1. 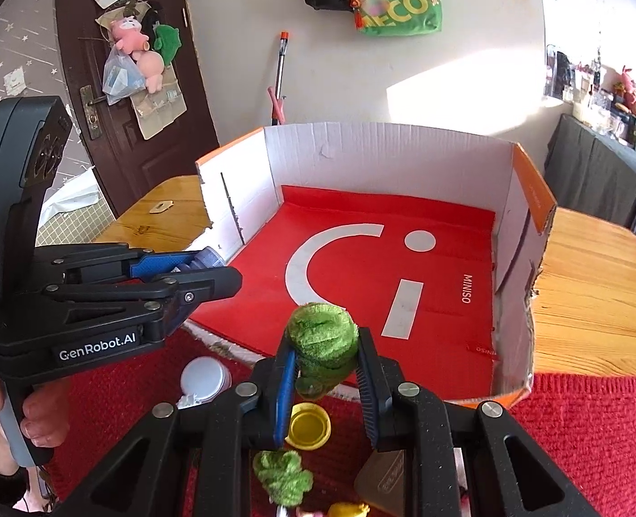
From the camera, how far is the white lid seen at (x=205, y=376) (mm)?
Roughly 181 mm.
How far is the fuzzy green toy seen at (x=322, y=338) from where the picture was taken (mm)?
Roughly 96 mm.
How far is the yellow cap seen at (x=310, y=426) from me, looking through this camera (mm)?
Roughly 153 mm.
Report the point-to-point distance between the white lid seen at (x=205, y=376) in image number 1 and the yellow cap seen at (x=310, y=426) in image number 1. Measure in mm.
Roughly 85 mm.
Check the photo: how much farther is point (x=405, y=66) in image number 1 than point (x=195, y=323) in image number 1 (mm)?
Roughly 701 mm.
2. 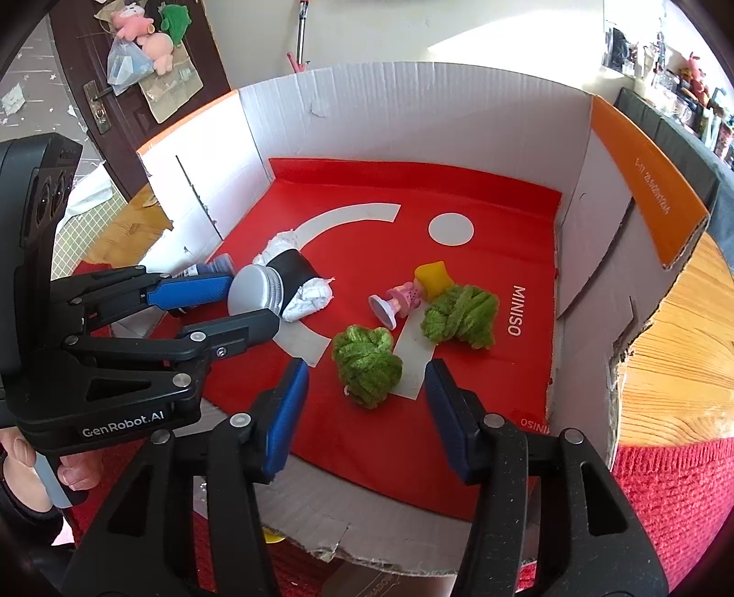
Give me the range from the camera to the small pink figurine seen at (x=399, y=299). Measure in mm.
Roughly 147 mm.
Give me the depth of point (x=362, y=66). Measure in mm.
Roughly 153 mm.
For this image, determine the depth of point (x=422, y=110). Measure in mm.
Roughly 164 mm.
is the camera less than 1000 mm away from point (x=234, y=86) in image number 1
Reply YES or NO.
NO.
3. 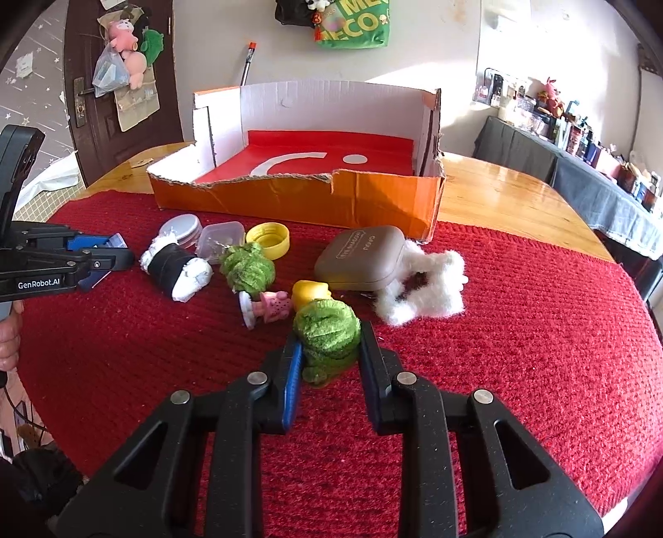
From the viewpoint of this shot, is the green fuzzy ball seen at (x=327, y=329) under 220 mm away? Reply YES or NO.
YES.
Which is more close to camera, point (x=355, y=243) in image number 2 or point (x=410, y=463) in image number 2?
Point (x=410, y=463) in image number 2.
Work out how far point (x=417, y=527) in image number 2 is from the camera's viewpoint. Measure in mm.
Roughly 76 mm.
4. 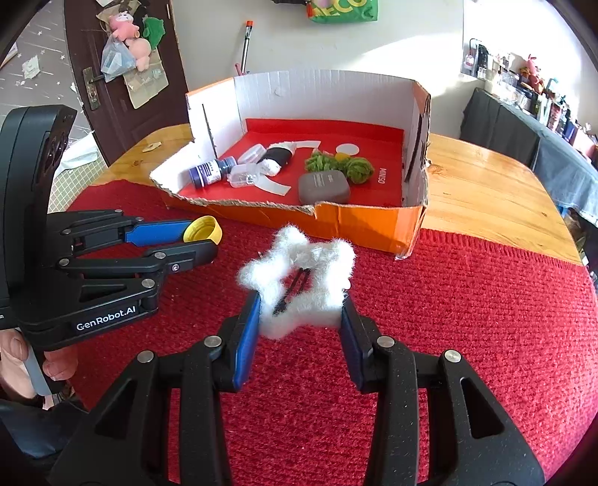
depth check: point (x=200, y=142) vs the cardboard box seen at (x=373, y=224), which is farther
Point (x=200, y=142).
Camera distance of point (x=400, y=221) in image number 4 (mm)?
Roughly 146 mm.
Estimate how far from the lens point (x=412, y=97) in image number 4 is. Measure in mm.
Roughly 236 mm.
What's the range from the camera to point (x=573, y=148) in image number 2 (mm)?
Roughly 127 mm.
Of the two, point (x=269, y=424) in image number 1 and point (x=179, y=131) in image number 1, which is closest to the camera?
Point (x=269, y=424) in image number 1.
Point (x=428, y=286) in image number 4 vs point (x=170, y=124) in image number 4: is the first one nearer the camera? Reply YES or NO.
YES.
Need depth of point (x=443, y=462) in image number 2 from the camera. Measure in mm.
Roughly 104 mm.
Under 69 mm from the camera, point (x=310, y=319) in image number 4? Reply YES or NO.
NO.
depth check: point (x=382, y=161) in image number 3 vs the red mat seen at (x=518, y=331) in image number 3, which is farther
Point (x=382, y=161) in image number 3.
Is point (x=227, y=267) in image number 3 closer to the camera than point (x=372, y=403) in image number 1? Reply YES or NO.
NO.
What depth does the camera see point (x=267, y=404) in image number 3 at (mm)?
Roughly 68 mm.
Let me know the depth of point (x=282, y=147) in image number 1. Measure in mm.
Roughly 312 mm.
